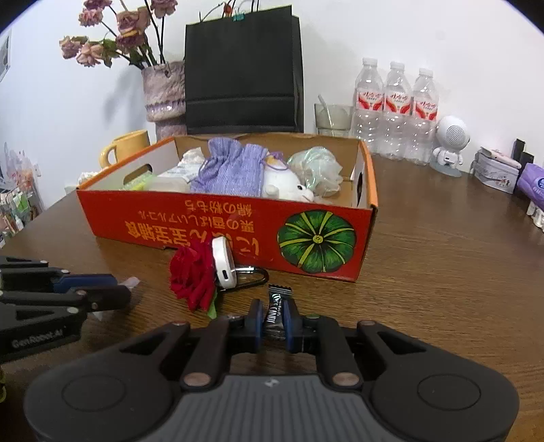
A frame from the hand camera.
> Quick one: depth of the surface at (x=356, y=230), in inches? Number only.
6.7
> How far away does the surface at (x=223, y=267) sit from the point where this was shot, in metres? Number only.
0.176
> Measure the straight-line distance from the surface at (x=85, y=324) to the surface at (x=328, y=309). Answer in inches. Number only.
8.1
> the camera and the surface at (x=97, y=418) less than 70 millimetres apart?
Yes
